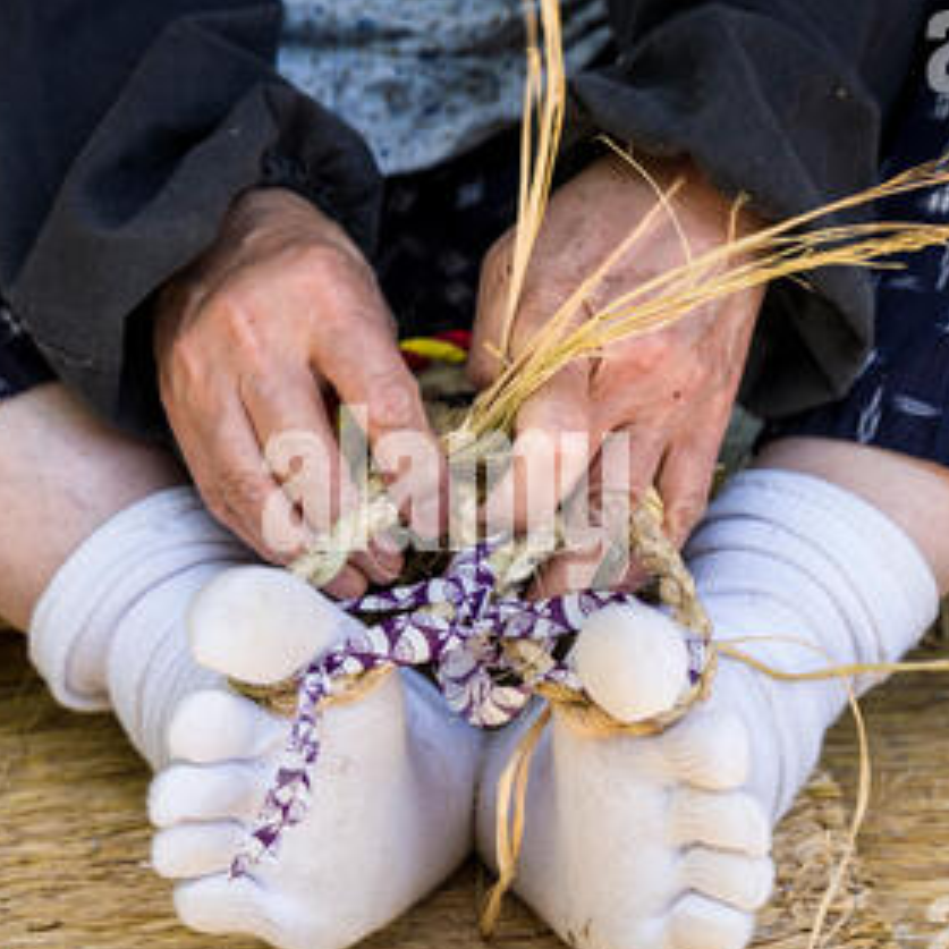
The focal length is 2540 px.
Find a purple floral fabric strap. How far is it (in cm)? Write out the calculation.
Pixel: (440, 644)
Edges: (232, 862), (624, 593)
Apparent size = sqrt((624 - 232)**2 + (862 - 593)**2) = 475 px
Actual size ~ 15.5 cm
Distance from the camera = focal length * actual size / apparent size = 2540 * 15.5 / 475 = 82.9 cm
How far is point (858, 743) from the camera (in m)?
1.025
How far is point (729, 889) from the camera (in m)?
0.815
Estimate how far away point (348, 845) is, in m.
0.848
